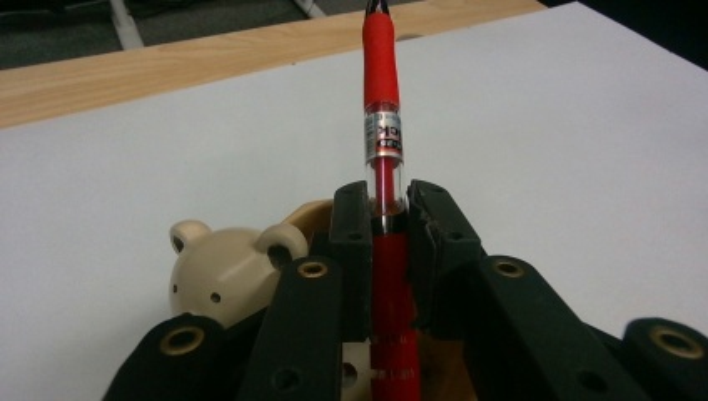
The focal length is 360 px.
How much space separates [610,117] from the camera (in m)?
0.304

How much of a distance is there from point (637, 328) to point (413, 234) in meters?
0.046

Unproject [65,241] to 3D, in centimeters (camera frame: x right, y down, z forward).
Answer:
(-13.9, 2.0, 17.4)

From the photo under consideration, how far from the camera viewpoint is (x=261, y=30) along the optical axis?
1.159 ft

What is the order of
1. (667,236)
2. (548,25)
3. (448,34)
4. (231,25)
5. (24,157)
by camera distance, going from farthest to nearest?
(231,25), (548,25), (448,34), (667,236), (24,157)

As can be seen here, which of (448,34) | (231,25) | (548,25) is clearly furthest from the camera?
(231,25)

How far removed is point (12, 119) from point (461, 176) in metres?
0.304

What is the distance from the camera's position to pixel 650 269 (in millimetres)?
211

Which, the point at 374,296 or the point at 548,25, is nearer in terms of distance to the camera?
the point at 374,296

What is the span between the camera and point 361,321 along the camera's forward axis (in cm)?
7.2

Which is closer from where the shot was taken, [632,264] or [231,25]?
[632,264]

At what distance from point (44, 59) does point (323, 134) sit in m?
1.488

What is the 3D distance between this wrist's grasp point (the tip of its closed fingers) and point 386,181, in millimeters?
22

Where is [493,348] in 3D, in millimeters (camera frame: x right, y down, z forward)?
(24, 25, 61)

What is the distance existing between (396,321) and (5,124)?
0.299m

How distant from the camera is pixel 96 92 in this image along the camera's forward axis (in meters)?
0.269

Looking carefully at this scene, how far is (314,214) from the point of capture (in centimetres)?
9.2

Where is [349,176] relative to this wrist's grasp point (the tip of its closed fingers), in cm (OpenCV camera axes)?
(-1.2, -2.3, 11.0)

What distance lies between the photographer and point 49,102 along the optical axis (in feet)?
0.842

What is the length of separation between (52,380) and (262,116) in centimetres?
17.5

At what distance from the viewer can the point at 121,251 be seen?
175 millimetres

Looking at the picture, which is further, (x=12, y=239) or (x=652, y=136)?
(x=652, y=136)

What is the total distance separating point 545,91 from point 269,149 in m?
0.246

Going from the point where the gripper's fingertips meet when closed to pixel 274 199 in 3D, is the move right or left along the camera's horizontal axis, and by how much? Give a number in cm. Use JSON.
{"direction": "left", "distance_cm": 5.5}

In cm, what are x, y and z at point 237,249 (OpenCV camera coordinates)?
(-2.0, 0.8, 6.2)

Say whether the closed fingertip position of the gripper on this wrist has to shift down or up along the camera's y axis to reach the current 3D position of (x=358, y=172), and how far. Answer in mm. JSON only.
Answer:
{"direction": "up", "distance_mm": 25}

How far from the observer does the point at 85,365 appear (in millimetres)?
143
